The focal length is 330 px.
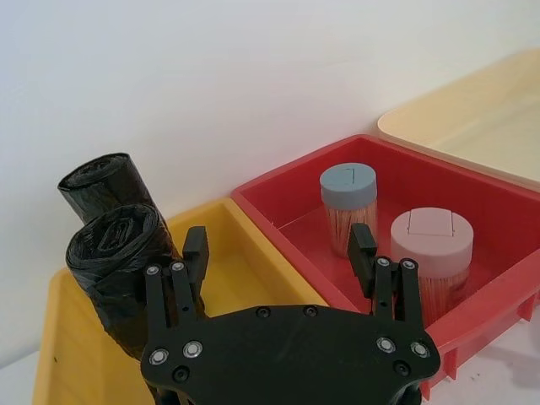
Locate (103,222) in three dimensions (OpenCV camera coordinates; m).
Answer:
(-0.080, 0.009, 0.160)

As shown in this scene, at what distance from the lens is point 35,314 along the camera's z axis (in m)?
0.313

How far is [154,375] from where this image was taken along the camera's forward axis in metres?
0.096

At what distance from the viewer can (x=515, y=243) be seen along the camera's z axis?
0.880ft

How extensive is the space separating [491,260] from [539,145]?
245mm

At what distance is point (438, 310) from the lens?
22.4 centimetres

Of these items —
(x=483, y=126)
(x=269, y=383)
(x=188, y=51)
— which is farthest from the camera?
(x=483, y=126)

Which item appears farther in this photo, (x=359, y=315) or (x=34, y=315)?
(x=34, y=315)

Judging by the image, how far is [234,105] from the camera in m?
0.331

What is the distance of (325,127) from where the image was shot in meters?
0.393

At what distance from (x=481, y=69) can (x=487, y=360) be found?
0.447 metres

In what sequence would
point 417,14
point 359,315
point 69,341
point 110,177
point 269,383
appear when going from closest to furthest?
1. point 269,383
2. point 359,315
3. point 110,177
4. point 69,341
5. point 417,14

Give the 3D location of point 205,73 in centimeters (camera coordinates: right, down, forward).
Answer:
(-5.9, -12.1, 30.8)

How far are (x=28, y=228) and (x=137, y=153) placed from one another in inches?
4.38

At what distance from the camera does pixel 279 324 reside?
109 mm

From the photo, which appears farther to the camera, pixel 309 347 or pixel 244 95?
pixel 244 95

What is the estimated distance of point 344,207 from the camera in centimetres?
29.9

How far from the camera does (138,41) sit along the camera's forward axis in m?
0.274

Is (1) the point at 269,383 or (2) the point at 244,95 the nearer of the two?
(1) the point at 269,383

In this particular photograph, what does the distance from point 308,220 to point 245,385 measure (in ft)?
1.018

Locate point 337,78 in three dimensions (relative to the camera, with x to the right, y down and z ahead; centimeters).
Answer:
(7.9, -14.3, 37.9)

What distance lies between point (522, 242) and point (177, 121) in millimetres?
311

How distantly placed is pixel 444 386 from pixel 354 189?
157 millimetres
